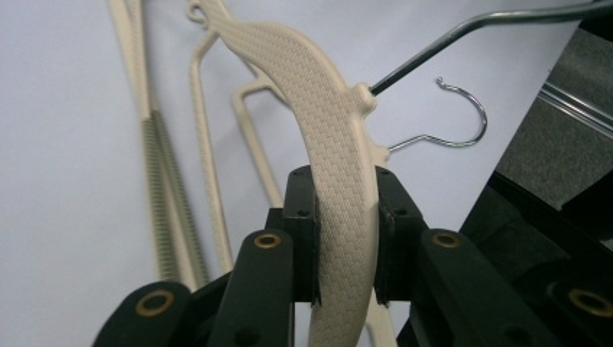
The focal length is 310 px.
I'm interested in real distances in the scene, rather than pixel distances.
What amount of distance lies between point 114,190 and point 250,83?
10.2 cm

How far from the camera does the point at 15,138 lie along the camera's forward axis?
0.18 meters

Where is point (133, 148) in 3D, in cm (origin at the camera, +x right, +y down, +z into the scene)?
(-10.0, -1.4, 18.1)

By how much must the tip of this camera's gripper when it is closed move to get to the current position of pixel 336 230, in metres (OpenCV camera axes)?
(-0.003, 0.008, -0.031)

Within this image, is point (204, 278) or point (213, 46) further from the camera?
point (213, 46)

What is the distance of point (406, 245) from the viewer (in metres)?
0.07

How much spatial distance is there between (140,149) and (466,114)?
0.20m

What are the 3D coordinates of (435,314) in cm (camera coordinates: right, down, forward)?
(2.7, 2.9, 6.4)

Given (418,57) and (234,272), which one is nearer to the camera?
(234,272)

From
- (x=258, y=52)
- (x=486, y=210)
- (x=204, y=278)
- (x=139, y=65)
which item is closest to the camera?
(x=258, y=52)

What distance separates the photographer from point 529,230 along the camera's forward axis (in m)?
0.28

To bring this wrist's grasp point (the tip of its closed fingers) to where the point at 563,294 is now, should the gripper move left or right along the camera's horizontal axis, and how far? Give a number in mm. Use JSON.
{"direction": "right", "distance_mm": 34}

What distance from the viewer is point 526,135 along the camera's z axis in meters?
0.95

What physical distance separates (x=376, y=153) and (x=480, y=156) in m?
0.07

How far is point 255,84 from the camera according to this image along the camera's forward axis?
202mm

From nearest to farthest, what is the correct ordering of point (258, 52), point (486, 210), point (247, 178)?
point (258, 52), point (247, 178), point (486, 210)

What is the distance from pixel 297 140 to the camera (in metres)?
0.19

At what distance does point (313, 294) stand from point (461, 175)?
14.5cm

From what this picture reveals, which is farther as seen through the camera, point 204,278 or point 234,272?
point 204,278

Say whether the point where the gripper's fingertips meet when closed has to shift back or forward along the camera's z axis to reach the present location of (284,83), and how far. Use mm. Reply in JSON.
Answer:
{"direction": "back", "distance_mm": 22}

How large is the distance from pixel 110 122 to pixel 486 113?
0.24m

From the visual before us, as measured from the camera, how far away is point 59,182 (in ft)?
0.56

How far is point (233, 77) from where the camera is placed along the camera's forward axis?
20.6cm

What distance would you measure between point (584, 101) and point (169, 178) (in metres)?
1.27

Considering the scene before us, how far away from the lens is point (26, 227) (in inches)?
6.27

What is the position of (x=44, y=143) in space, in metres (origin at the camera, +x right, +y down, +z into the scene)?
(-0.151, -0.017, 0.179)

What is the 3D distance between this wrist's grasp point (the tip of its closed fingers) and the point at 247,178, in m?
0.08
